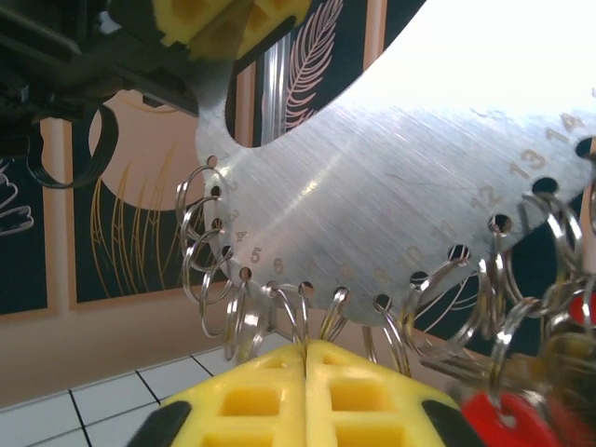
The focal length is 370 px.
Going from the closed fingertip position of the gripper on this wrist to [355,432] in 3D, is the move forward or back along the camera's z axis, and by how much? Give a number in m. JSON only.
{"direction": "back", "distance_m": 0.035}

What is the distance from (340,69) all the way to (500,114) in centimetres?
69.1

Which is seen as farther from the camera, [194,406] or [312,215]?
[312,215]

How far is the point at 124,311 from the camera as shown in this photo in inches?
27.04

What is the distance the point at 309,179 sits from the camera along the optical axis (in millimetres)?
92

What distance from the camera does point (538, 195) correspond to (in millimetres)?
69

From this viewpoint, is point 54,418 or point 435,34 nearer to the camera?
point 435,34

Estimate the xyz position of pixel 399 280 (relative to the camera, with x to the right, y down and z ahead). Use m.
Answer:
(0.022, 0.012, 0.080)

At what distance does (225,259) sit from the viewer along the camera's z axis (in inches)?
4.02

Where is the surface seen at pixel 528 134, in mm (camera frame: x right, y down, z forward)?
(44, -18, 70)

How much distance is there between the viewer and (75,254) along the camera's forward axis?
0.627 m

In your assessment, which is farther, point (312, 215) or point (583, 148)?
point (312, 215)

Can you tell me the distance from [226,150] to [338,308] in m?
0.055

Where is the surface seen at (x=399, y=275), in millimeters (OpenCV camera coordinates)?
(22, 10, 81)

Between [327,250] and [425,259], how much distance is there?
23 millimetres

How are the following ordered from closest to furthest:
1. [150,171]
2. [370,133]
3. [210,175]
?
[370,133] < [210,175] < [150,171]

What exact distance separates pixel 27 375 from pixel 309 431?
726 mm

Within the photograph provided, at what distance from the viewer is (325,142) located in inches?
3.55

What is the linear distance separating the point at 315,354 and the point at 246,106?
79.1 centimetres

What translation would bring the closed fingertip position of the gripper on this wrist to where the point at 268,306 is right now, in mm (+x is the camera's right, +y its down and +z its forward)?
(-10, -13, 5)

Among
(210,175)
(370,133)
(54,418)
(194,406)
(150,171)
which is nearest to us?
(194,406)

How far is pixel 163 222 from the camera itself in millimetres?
720

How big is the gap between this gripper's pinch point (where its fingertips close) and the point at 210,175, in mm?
59

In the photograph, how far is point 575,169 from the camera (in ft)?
0.217

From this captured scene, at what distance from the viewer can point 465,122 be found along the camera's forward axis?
7.5cm

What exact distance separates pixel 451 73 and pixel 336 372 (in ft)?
0.217

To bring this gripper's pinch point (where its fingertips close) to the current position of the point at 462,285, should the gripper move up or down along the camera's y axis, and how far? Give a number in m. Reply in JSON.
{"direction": "down", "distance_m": 0.050}
